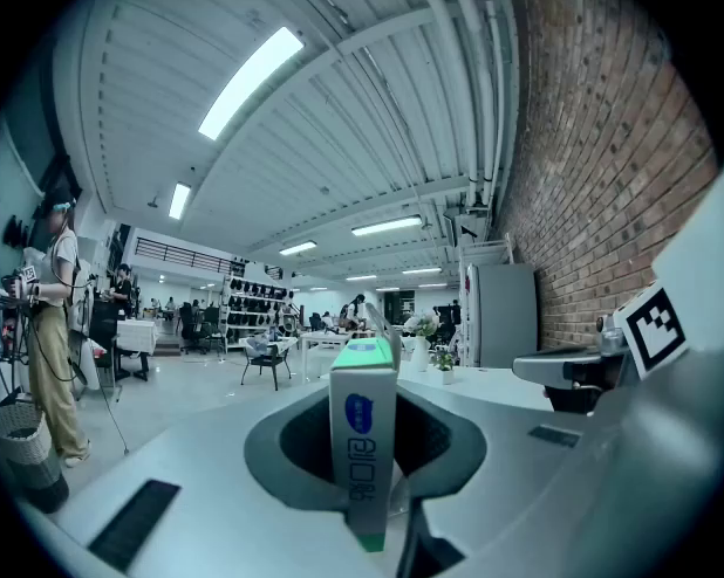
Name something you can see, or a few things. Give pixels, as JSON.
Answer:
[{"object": "box", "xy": [363, 440]}]

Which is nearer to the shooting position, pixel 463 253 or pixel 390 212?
pixel 463 253

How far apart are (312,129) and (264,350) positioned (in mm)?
2573

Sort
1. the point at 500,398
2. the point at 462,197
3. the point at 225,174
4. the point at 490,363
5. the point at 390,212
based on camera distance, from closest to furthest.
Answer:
1. the point at 500,398
2. the point at 490,363
3. the point at 225,174
4. the point at 462,197
5. the point at 390,212

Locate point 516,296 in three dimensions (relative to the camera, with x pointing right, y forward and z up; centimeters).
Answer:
(132.4, 124.6, -6.2)

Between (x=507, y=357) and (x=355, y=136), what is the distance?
2575 millimetres

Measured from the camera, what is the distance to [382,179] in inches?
86.06

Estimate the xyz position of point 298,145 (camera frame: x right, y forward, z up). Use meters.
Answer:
(-0.711, 1.608, 1.611)

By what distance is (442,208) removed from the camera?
2.73 meters

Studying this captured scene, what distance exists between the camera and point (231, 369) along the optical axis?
8.163 ft

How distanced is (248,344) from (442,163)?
10.986 feet

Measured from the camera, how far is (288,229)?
359.7cm

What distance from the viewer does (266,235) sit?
12.857 feet

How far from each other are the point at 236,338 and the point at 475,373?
15.574 feet

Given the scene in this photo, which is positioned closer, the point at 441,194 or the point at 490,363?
the point at 490,363

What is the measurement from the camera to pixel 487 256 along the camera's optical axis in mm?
1993

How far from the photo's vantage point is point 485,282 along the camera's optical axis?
133.9 cm

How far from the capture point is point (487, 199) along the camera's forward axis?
70.45 inches
